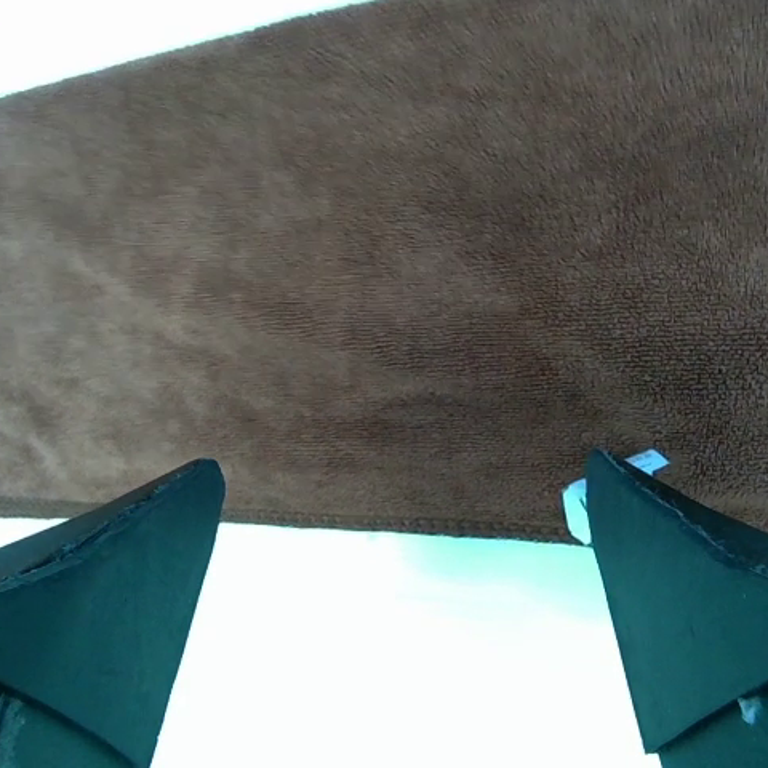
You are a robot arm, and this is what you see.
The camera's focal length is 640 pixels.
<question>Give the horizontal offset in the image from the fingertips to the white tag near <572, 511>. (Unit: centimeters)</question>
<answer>right: 4.8</answer>
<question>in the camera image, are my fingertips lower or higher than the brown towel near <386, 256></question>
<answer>lower</answer>
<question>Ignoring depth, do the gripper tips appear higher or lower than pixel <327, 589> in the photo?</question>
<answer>higher</answer>
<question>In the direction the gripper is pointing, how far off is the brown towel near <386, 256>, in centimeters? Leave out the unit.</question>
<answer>6.5</answer>
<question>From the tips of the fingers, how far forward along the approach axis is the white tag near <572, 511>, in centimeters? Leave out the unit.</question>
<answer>0.9</answer>
